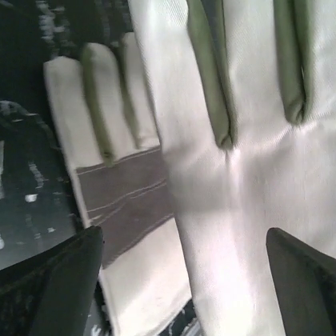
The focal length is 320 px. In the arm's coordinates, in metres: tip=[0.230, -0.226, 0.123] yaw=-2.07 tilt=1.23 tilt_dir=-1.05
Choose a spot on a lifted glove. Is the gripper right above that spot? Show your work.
Lifted glove: pixel (304, 160)
Spot straight below the gripper: (50, 227)
Gap right in the picture ≈ 0.035 m
Gap up in the picture ≈ 0.036 m
Picture right, in the arm's axes = (cos(yaw), sin(yaw)) = (cos(-2.07), sin(-2.07)) = (-0.479, -0.878)
Picture up, in the arm's axes = (-sin(yaw), cos(yaw)) = (0.878, -0.479)
Move = gap right × picture right + gap up × picture up = 0.035 × (-0.479, -0.878) + 0.036 × (0.878, -0.479) = (0.015, -0.048) m
New position = tip + move = (0.230, -0.226) + (0.015, -0.048) = (0.245, -0.274) m
Distance to move = √(0.015² + (-0.048)²) = 0.050 m
Lined up (within 0.02 m)? 0.050 ≥ 0.02, so no
